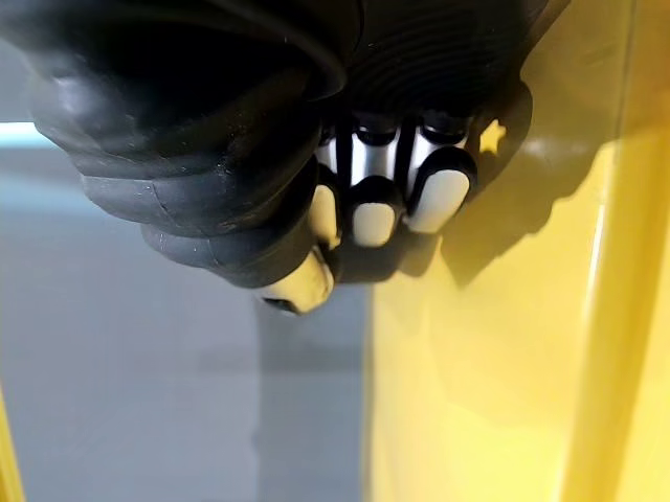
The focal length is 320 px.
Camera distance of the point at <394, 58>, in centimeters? 7.7 centimetres
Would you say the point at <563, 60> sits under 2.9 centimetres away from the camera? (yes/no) no
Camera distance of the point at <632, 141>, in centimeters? 6.4 centimetres
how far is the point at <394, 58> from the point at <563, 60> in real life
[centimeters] 3.8 centimetres
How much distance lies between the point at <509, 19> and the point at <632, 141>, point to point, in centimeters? 4.5 centimetres
